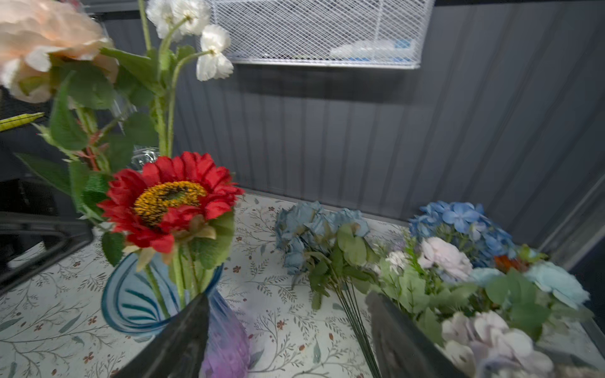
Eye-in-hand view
### Starting at the middle of the photo, does the path to the red daisy-like flower near <181, 188> head towards or away from the left border?
Towards

### If the robot kept only the left half of the image, would the red daisy-like flower near <181, 188> still be visible?
Yes

